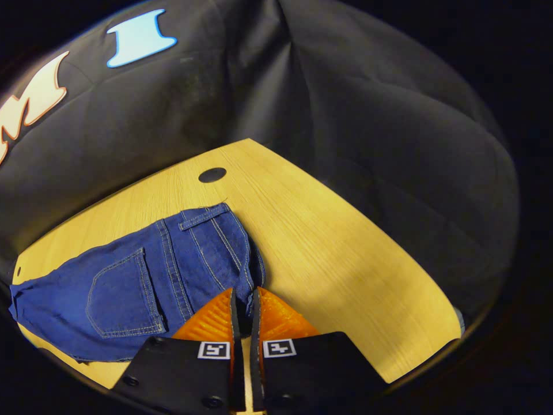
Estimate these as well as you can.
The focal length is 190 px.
how much farther is point column 299, row 219 compared to point column 230, row 274
I'd say 61 mm.
Which has the larger distance to the camera, point column 267, row 339 or point column 368, row 239?
I think point column 368, row 239.
Which of the two, point column 385, row 127 or point column 115, row 307, is further from the camera?
point column 385, row 127
How distant is point column 299, row 219 from point column 115, row 307?
About 222 mm.
How far from the camera would you say point column 175, row 158 is?
I'd say 392 mm.
